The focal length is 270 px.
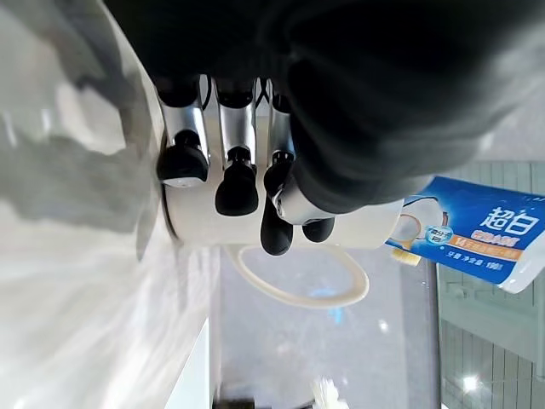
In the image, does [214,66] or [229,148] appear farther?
[229,148]

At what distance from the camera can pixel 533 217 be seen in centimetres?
15.0

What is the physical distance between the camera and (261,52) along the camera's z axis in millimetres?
61

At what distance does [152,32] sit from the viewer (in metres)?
0.060

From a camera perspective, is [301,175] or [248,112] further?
[248,112]

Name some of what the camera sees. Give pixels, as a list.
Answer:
- small white tuft (328, 394)

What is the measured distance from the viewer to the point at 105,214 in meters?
0.085

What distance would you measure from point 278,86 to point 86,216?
6.3 centimetres

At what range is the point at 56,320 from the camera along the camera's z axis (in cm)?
6.4

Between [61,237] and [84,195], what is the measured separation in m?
0.014

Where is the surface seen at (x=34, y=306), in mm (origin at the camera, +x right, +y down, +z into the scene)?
(-52, 19, 57)

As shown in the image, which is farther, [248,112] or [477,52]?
[248,112]

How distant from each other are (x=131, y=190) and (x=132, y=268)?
30 mm

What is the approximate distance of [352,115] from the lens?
0.052 metres

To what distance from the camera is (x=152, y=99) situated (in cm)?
11.9

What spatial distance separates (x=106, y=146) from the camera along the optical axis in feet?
0.280

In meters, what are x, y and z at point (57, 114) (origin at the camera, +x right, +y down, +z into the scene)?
(-0.051, -0.025, 0.062)

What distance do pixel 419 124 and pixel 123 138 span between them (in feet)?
0.310
